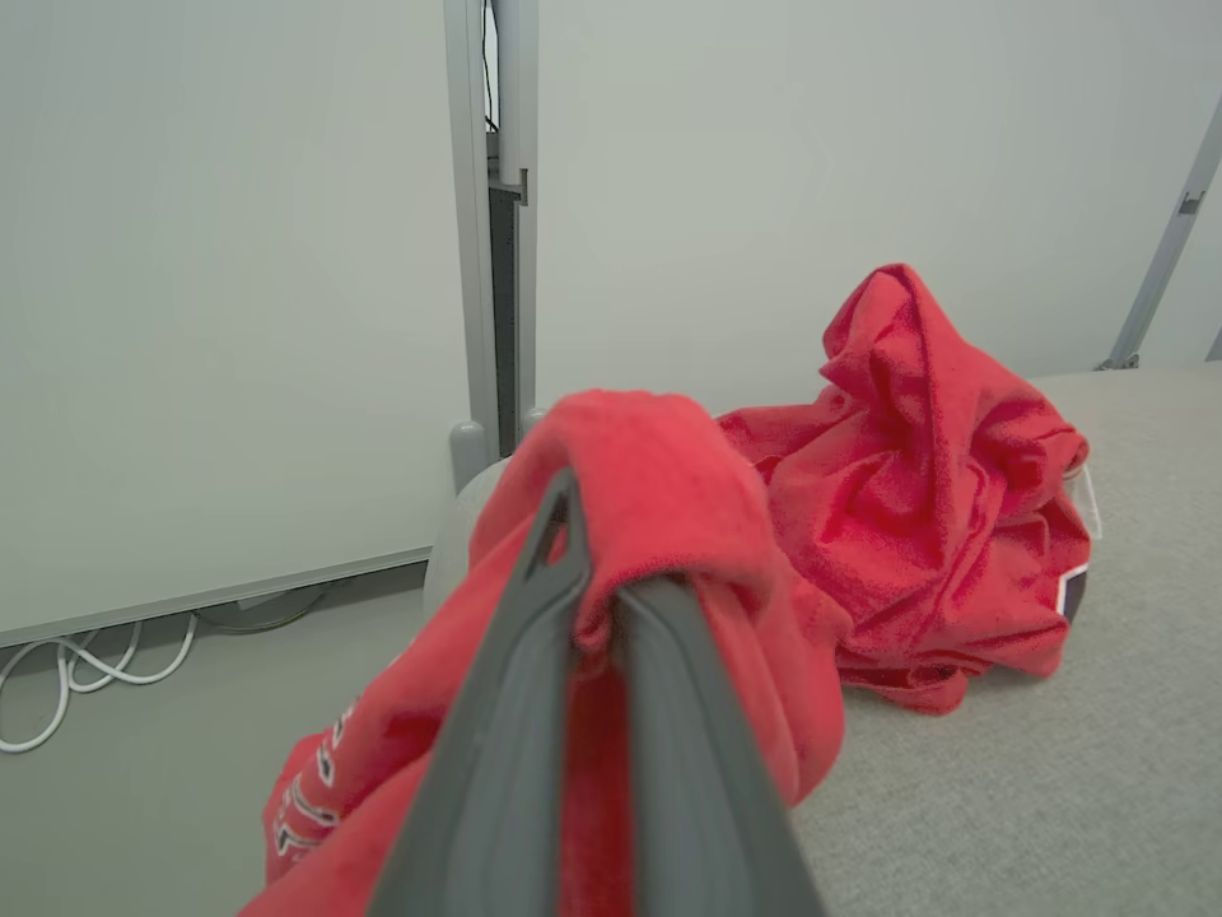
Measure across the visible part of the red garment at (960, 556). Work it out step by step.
Actual size ≈ 14.3 cm
Edge pixels: (814, 403), (1059, 659)
Apparent size = √((1059 - 814)² + (659 - 403)²) = 354 px
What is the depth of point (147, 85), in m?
0.45
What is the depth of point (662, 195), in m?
0.65
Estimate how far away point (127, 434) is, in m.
0.56
